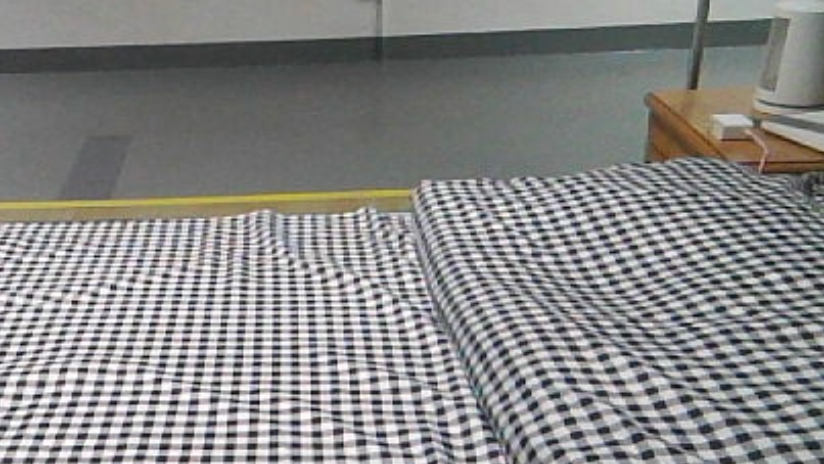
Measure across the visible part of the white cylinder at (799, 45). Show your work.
Physical span ≈ 18.5 cm
Opposite edges: (792, 106), (805, 2)
Span in pixels = √((805 - 792)² + (106 - 2)²) = 105 px
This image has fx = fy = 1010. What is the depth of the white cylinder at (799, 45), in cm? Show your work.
Distance = focal length · physical span / span in pixels = 1010 · 18.5 / 105 = 178.0 cm
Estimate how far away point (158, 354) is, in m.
1.138
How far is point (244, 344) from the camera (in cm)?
115.2
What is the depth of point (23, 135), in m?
3.972
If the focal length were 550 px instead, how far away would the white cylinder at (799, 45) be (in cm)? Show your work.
Distance = focal length · physical span / span in pixels = 550 · 18.5 / 105 = 96.9 cm
